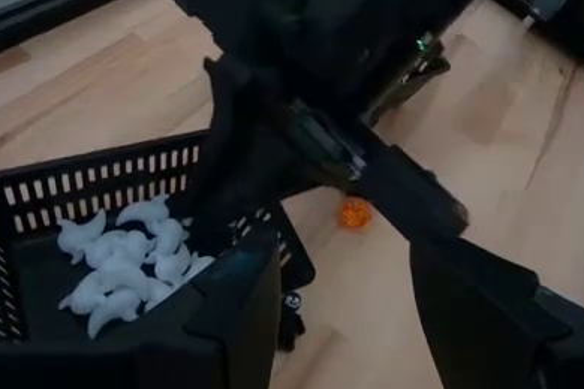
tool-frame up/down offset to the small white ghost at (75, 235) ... down: 0.077 metres
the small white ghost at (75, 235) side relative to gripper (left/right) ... left
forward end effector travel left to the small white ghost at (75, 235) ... 0.148 metres
